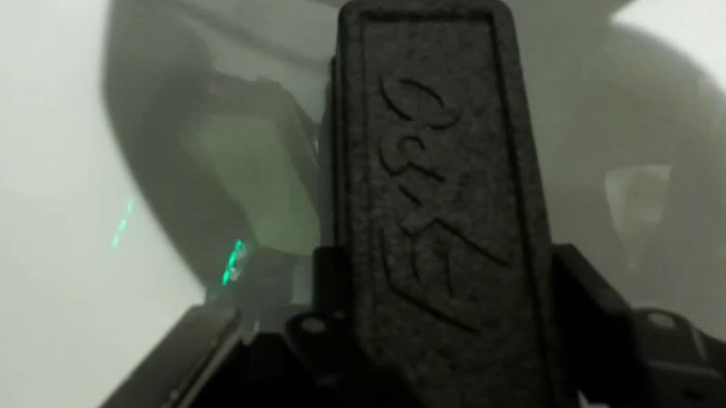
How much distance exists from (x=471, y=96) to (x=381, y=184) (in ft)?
0.12

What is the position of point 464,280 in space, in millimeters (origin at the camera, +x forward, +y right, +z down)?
(151, 23, 17)

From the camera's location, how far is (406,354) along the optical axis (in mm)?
142

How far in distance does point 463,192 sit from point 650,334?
0.06 m

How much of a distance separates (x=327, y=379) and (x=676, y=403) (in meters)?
0.05

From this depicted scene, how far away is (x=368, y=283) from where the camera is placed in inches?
5.82

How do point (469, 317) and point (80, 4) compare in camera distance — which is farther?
point (80, 4)

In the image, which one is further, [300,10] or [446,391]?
[300,10]

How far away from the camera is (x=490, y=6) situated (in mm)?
186

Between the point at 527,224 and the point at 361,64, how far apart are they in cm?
6.0

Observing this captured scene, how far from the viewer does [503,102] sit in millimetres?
175

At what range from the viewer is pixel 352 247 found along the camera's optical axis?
0.15m

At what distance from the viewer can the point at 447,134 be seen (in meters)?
0.17

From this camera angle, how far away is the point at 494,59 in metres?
0.18

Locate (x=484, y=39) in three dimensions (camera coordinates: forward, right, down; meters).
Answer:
(0.184, 0.032, -0.044)

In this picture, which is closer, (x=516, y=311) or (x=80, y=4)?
(x=516, y=311)

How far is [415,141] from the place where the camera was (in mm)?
168

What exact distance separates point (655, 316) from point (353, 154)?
76 mm

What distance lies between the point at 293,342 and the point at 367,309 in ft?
0.10

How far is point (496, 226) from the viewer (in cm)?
15.9

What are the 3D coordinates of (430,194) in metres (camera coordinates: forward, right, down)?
(0.161, 0.016, -0.002)
